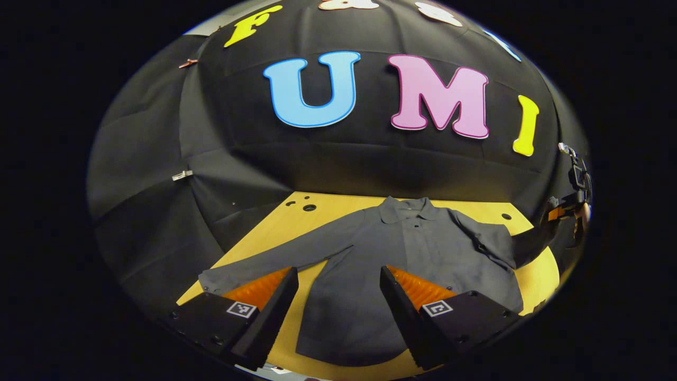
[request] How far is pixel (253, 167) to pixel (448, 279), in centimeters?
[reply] Just about 81.7 centimeters.
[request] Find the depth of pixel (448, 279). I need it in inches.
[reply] About 10.1 inches from the camera.
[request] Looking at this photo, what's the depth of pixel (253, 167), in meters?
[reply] Roughly 0.682 meters.
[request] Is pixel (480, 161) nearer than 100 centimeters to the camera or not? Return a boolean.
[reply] True
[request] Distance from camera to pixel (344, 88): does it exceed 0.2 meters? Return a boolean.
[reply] True
